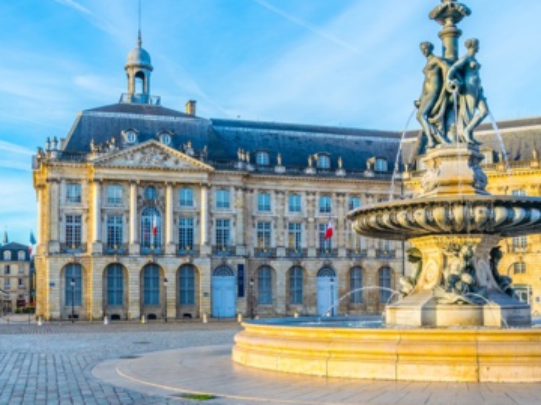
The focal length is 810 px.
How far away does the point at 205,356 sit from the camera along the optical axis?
19.7 meters

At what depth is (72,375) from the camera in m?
16.6

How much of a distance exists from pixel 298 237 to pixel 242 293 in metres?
6.98

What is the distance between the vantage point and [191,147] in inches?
2500

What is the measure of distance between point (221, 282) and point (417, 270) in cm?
4611

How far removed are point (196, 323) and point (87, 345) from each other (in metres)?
26.3

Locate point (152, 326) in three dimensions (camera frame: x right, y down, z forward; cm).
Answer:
(-689, 723, 4727)

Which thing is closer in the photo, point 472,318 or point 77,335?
point 472,318

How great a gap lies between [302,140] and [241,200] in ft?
30.5

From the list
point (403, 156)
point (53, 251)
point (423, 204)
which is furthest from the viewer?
point (403, 156)

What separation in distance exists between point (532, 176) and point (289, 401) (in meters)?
56.0

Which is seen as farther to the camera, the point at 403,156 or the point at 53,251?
the point at 403,156

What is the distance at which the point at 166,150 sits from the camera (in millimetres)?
61229

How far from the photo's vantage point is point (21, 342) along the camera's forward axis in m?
29.4

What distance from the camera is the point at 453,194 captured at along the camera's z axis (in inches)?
682

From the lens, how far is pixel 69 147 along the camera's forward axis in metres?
61.0

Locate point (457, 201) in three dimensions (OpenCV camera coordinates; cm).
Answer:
(379, -2, 1638)

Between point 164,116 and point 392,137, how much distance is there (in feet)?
72.4

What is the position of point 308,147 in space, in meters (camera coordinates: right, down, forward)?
(3.33, -4.77, 70.12)

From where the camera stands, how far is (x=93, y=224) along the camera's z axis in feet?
195

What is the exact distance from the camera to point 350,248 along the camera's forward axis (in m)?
68.2

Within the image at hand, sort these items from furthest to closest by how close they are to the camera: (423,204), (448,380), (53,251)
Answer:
(53,251), (423,204), (448,380)

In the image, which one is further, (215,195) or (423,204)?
(215,195)
